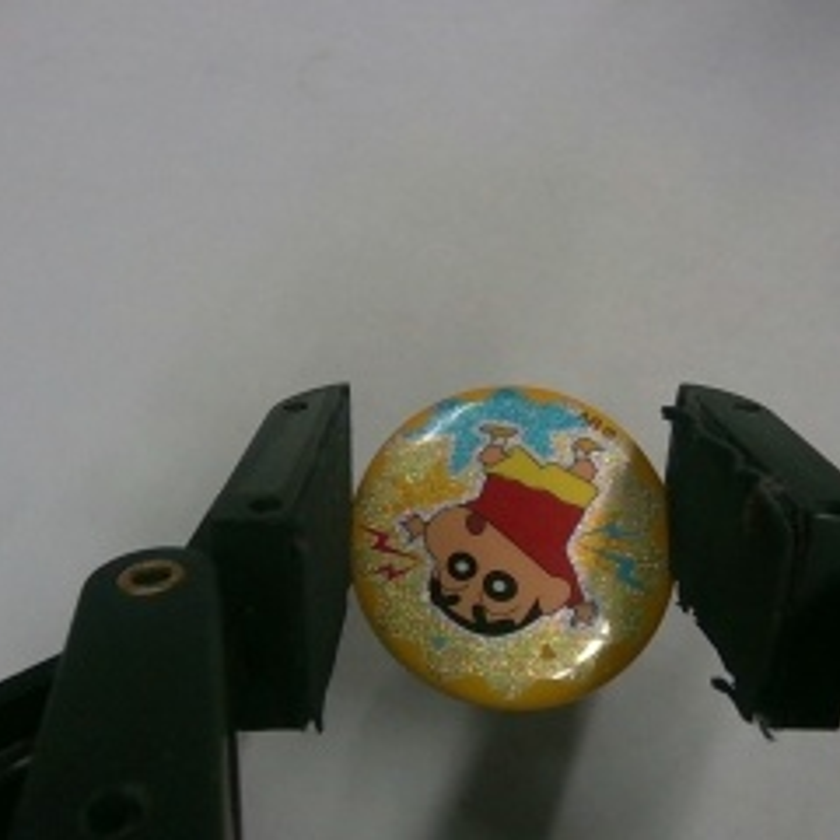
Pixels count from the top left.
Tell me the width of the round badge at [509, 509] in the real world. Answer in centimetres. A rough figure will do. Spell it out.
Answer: Four centimetres
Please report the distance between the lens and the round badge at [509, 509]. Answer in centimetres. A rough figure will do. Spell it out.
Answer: Nine centimetres
